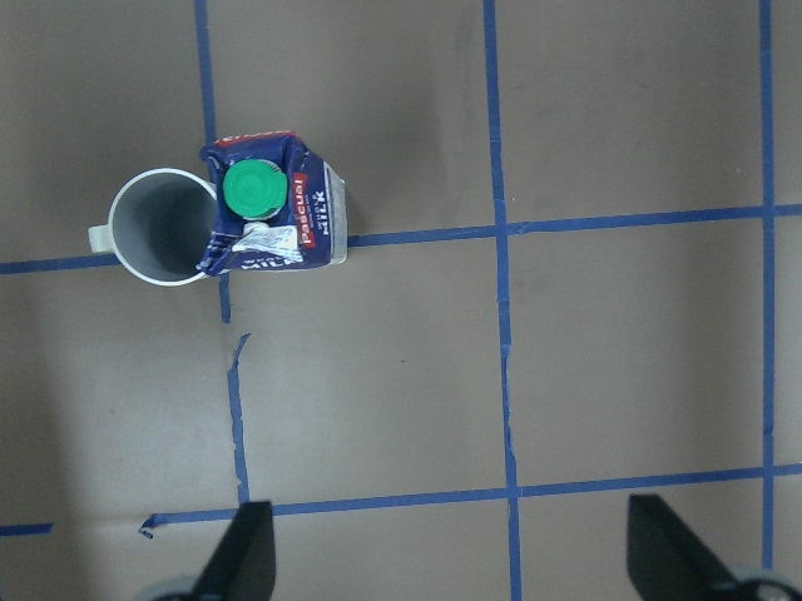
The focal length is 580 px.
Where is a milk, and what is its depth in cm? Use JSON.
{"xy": [270, 207], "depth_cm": 31.0}
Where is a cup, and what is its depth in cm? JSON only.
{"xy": [157, 228], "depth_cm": 47.6}
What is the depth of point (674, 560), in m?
0.120
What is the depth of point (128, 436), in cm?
52.5
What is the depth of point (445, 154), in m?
0.503
